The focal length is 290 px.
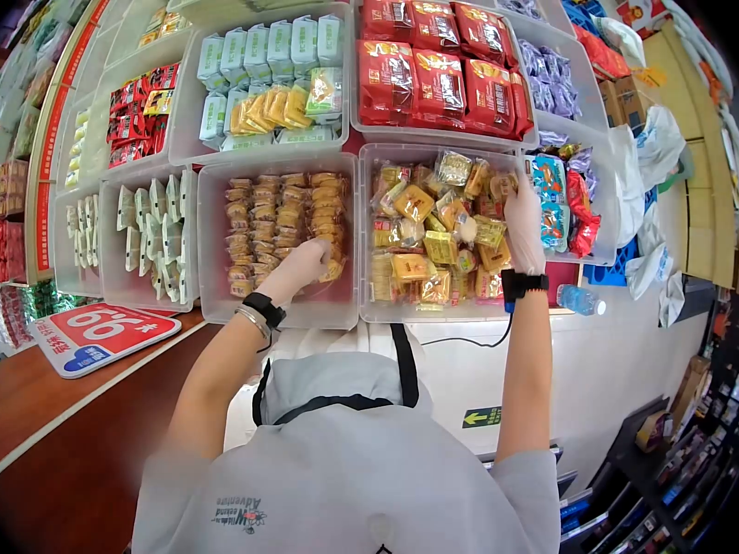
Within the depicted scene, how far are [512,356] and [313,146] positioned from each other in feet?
1.448

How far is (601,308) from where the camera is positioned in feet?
1.561

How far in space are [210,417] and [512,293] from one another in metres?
0.427

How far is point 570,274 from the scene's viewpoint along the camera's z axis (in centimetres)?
60.9

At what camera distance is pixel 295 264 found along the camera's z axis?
438 millimetres

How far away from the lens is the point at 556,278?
2.017 ft

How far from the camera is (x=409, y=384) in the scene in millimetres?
404

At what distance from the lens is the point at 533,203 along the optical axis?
375 mm

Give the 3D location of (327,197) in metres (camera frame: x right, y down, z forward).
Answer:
(-0.080, -0.154, 0.532)

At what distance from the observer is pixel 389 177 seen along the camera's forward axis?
483 millimetres

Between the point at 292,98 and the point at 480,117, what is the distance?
0.953 feet

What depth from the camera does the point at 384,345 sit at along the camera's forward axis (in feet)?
1.566

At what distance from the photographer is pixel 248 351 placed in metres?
0.342

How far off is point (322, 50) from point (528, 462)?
0.639m

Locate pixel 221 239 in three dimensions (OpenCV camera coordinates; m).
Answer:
(-0.301, -0.077, 0.522)

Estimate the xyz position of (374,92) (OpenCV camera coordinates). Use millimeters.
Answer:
(10, -236, 308)

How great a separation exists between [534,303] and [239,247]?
1.781 ft

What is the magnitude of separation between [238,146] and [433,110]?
0.331 m
